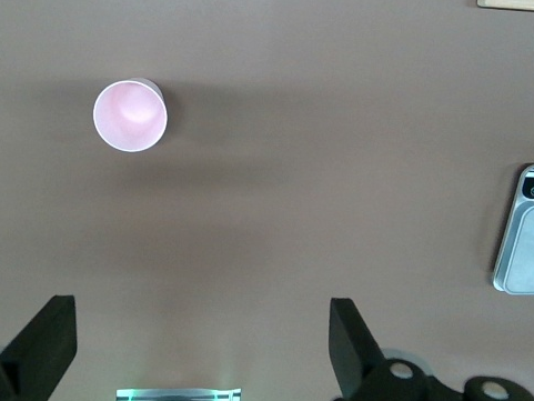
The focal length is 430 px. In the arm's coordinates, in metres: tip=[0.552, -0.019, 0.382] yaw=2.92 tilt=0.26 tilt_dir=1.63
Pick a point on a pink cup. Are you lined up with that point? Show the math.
Pink cup: at (129, 111)
Where the gripper would land: (199, 90)
Error right in the image ≈ -0.085 m
Error up in the image ≈ -0.021 m
Image right, in the arm's axes = (cos(yaw), sin(yaw)) = (cos(2.92), sin(2.92)) = (-0.976, 0.220)
Image up, in the arm's axes = (-sin(yaw), cos(yaw)) = (-0.220, -0.976)
Move = error right × image right + error up × image up = -0.085 × (-0.976, 0.220) + (-0.021) × (-0.220, -0.976) = (0.088, 0.002) m
Goal = tip + move = (0.552, -0.019) + (0.088, 0.002) = (0.640, -0.017) m
Distance to move = √(0.088² + 0.002²) = 0.088 m
Lined up (within 0.02 m)? 0.088 ≥ 0.02, so no
